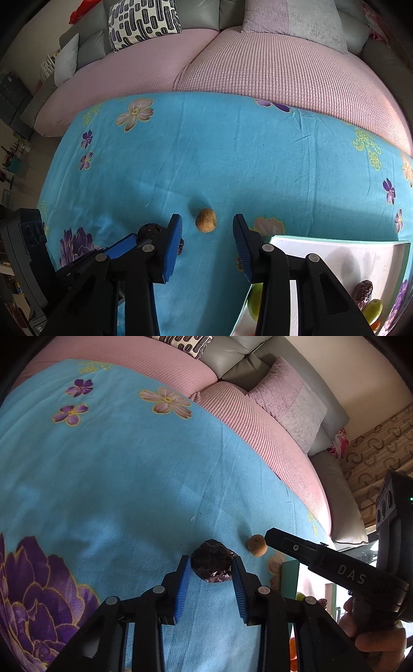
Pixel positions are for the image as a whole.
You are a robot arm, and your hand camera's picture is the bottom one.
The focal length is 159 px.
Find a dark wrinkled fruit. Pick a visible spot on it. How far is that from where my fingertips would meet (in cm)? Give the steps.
Where the fingertips would meet: at (209, 559), depth: about 13.1 cm
Dark wrinkled fruit: at (212, 559), depth: about 11.9 cm
Forward = object depth - fingertip depth = 11.9 - 13.1 = -1.2 cm
Right of the fingertips: about 0.2 cm
Down from the fingertips: about -0.3 cm
Total distance = sqrt(forward^2 + right^2 + down^2) = sqrt((-1.2)^2 + 0.2^2 + (-0.3)^2) = 1.3 cm
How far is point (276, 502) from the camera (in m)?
0.258
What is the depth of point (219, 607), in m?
0.131
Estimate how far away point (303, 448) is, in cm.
58.7
